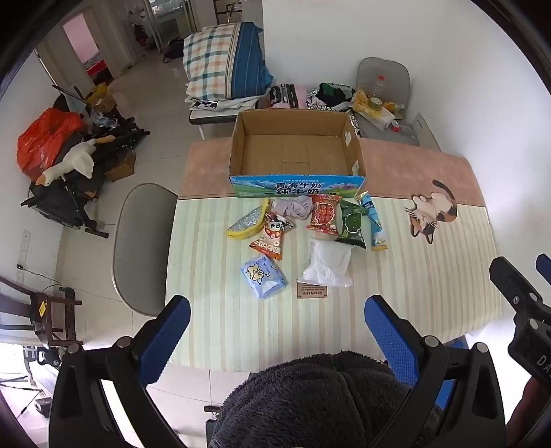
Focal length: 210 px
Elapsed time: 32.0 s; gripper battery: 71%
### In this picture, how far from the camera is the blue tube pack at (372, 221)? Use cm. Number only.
53.4

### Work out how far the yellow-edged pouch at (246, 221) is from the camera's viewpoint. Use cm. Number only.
51.4

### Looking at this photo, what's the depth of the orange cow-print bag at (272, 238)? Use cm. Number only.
50.2

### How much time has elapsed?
The elapsed time is 32.0 s.

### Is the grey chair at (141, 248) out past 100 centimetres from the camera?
Nope.

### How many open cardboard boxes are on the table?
One.

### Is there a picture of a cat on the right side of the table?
Yes, there is.

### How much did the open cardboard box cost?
Can't tell from the photo.

